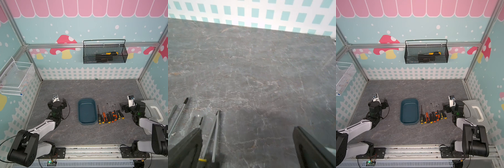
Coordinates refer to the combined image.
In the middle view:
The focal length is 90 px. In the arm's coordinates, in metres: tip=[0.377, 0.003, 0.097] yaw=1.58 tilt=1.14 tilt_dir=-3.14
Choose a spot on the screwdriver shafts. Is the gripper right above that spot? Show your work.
Screwdriver shafts: at (173, 127)
Going straight down, the gripper lands at: (249, 147)
Offset right in the picture ≈ -0.139 m
Offset up in the picture ≈ 0.026 m
Picture right, in the arm's axes = (cos(yaw), sin(yaw)) = (cos(1.58), sin(1.58)) = (-0.009, 1.000)
Picture up, in the arm's axes = (-sin(yaw), cos(yaw)) = (-1.000, -0.009)
Move = offset right × picture right + offset up × picture up = -0.139 × (-0.009, 1.000) + 0.026 × (-1.000, -0.009) = (-0.025, -0.139) m
Goal = tip + move = (0.377, 0.003) + (-0.025, -0.139) = (0.352, -0.136) m
Length of the move = √((-0.025)² + (-0.139)²) = 0.141 m
Lined up (within 0.02 m)? 0.141 ≥ 0.02, so no
